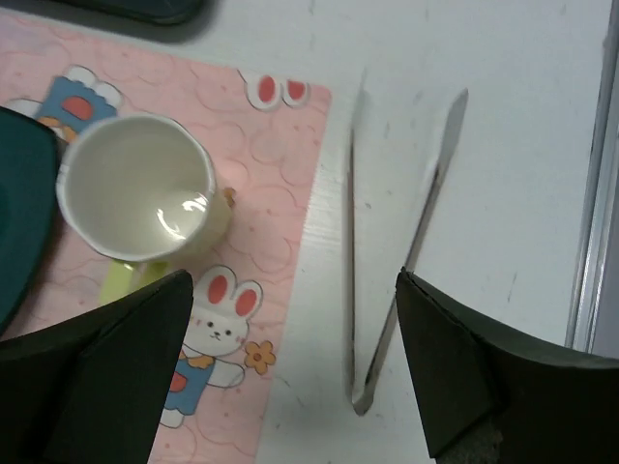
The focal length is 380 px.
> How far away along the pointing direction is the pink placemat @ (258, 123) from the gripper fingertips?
21.7 centimetres
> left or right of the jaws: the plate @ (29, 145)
left
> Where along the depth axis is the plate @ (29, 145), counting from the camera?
31.2 centimetres
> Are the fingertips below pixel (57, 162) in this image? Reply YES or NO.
YES
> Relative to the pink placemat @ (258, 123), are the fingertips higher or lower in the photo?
lower
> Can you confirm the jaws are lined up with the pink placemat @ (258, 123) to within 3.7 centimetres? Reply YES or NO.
NO
